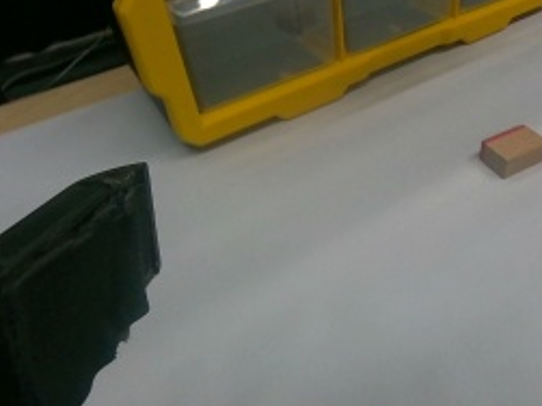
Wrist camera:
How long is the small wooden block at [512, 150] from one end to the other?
Approximately 0.039 m.
